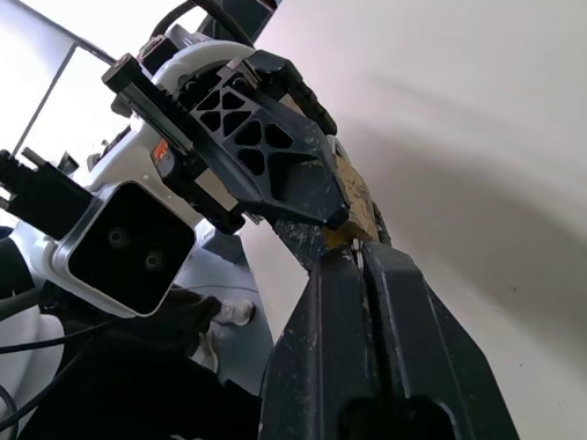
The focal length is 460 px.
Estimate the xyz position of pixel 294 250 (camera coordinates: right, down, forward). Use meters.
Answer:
(0.001, 0.008, 0.126)

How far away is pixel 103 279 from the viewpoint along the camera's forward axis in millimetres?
169

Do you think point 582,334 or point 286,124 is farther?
point 582,334

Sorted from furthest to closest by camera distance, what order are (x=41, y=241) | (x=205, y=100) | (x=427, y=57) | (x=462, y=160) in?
(x=427, y=57) → (x=462, y=160) → (x=41, y=241) → (x=205, y=100)

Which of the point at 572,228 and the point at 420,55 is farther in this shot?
the point at 420,55

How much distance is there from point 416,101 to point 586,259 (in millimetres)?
158

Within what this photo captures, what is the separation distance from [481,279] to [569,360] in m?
0.050

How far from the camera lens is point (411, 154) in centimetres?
27.3

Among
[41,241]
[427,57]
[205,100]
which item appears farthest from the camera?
[427,57]

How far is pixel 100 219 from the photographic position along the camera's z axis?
0.552 feet

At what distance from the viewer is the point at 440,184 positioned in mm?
244

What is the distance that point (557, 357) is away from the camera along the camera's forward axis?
160 mm

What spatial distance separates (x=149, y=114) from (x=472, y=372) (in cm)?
11.0

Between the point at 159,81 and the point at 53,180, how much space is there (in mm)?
51

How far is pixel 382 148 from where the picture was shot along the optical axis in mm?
298

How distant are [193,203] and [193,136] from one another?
0.123ft

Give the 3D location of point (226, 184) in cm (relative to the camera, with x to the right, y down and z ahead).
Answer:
(-1.6, -0.9, 11.3)

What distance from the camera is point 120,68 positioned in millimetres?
127

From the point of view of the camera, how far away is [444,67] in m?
0.283

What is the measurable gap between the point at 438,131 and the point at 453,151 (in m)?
0.022

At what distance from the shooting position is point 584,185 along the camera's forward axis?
0.585 ft

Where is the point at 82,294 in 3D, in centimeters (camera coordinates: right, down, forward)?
(-7.7, 2.8, 17.2)

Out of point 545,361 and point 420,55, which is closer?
point 545,361
